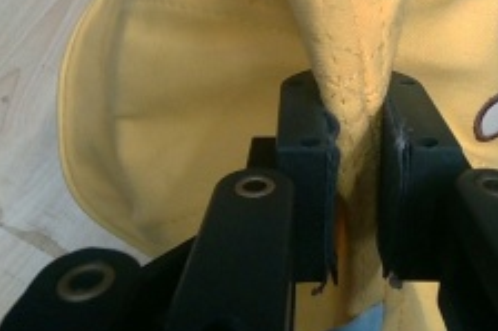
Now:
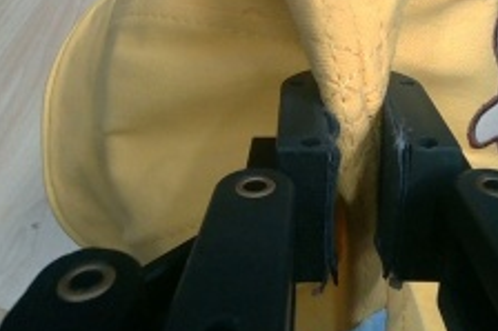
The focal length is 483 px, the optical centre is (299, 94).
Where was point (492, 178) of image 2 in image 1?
on the gripper
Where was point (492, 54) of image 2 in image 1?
moved
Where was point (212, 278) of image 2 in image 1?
on the gripper
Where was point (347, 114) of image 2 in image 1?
moved
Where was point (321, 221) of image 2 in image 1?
on the gripper
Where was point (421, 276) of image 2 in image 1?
on the gripper
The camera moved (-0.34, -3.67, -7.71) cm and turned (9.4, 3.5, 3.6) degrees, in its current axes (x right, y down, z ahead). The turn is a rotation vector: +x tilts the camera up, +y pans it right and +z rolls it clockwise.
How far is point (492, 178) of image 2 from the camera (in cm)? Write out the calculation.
Same point in image 1: it moves with the camera, so can't triangulate
Depth ≈ 7.4 cm
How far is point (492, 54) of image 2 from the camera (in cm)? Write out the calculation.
Same point in image 1: it moved, so can't triangulate
Depth ≈ 14.0 cm
